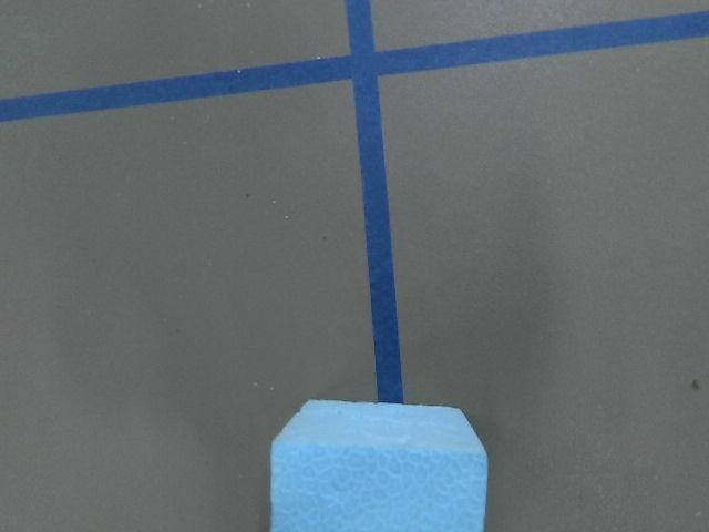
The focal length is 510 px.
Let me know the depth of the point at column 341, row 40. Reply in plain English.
0.211 m from the camera.
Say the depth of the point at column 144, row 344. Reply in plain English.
The depth is 0.212 m.
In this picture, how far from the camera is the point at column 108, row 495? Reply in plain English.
It's about 0.210 m away.
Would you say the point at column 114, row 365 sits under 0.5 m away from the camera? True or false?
True
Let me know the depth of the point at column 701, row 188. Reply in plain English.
I'd say 0.194 m.
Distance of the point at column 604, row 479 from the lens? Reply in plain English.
It's 0.192 m away.
